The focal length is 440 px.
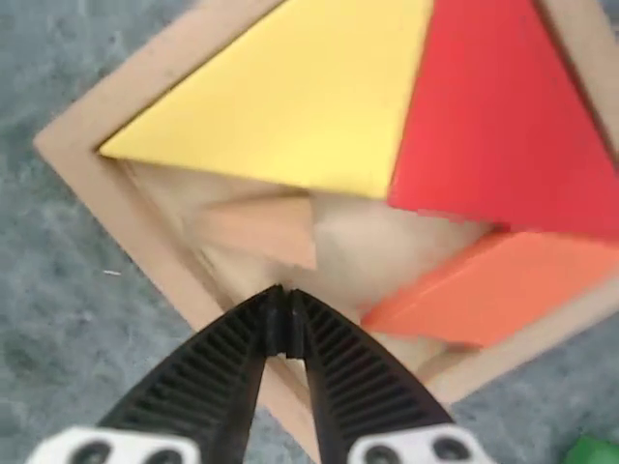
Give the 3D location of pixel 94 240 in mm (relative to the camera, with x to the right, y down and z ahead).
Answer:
(-59, 4, 123)

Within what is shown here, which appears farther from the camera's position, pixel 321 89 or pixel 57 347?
pixel 57 347

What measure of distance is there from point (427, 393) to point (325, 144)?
0.059 metres

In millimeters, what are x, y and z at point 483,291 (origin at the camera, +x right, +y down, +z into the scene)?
(47, 17, 117)

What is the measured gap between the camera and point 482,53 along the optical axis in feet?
0.329

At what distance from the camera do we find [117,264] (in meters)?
0.126

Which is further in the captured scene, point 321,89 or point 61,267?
point 61,267

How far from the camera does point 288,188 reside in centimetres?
11.8

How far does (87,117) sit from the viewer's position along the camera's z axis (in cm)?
10.6

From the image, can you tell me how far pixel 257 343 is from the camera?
4.15 inches

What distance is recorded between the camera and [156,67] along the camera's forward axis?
10.3cm

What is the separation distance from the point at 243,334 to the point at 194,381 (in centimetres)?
1.8

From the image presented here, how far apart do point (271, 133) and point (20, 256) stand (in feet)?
0.266

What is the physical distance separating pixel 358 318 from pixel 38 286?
0.093m

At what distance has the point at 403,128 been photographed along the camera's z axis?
10.5 cm

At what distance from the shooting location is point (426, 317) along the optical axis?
0.120m

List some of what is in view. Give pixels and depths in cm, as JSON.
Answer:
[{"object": "square wooden tray", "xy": [107, 194], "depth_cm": 11.1}, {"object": "yellow triangle", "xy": [299, 105], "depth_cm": 10.4}, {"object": "red triangle", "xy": [503, 126], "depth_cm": 10.4}]

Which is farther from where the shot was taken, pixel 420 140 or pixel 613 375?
pixel 613 375
